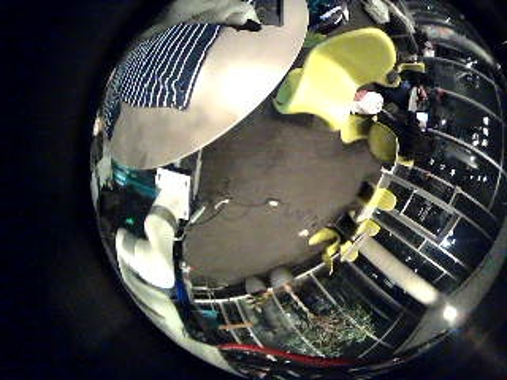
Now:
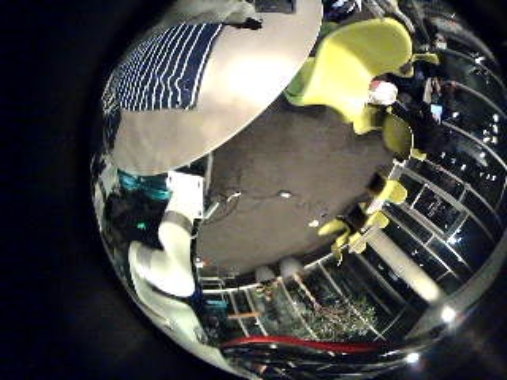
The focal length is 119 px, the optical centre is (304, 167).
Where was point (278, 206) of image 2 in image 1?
[266, 214]
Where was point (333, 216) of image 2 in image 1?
[323, 224]
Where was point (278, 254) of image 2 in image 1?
[267, 264]
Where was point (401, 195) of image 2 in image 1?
[391, 202]
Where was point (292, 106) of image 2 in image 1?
[280, 115]
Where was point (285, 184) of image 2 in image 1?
[273, 192]
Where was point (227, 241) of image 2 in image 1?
[214, 250]
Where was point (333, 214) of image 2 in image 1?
[323, 223]
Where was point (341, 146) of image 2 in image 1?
[328, 155]
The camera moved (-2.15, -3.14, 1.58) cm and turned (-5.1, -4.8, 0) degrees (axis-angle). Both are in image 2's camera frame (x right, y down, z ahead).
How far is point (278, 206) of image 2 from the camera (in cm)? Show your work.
Match in image 1: (266, 214)
Lens distortion: small
With the camera's turn undone = (266, 214) rotated by (5.1, 4.8, 0) degrees = (278, 201)
Parallax in y = 201 - 206 = -5 px, too small to triangulate
Depth ≈ 146.7 cm
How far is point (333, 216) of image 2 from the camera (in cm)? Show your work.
Match in image 1: (323, 224)
Lens distortion: small
With the camera's turn undone = (323, 224) rotated by (5.1, 4.8, 0) degrees = (332, 212)
Parallax in y = 212 - 216 = -4 px, too small to triangulate
Depth ≈ 228.7 cm
